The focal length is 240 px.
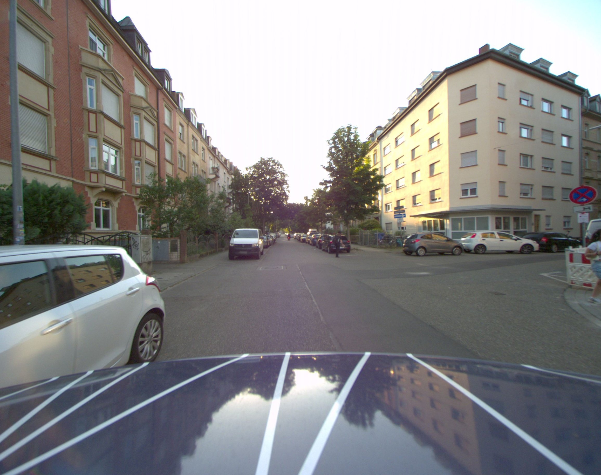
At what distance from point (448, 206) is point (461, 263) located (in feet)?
43.1

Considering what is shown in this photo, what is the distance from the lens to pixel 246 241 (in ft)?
47.0

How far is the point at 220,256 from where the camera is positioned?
17.1 meters

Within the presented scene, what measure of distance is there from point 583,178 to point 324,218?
94.2ft

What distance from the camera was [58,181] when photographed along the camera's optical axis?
1116cm

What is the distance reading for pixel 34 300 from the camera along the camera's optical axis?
1.69 metres

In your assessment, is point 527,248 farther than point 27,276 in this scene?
Yes

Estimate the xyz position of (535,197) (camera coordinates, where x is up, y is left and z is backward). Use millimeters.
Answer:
(3812, -22376, -23779)

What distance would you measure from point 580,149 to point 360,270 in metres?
34.5

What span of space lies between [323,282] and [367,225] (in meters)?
29.2

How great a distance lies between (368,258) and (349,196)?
6133mm

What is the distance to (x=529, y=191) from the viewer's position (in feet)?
77.1

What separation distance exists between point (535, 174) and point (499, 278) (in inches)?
891

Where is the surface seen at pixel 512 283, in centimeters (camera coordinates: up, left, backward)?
(-145, -673, -794)

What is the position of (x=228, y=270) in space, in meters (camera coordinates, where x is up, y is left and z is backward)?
(-1.54, 3.40, -10.92)

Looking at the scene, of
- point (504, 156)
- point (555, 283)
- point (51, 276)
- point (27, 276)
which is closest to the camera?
point (27, 276)

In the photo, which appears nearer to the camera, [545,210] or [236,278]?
[236,278]

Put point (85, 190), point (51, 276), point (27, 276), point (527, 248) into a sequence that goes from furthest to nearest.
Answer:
point (527, 248)
point (85, 190)
point (51, 276)
point (27, 276)

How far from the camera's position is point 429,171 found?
25.7 meters

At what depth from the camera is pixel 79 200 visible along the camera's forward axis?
575 cm

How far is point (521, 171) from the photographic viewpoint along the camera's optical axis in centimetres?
2268

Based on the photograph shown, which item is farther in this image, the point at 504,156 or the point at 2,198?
the point at 504,156

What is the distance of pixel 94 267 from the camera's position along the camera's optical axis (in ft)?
7.67
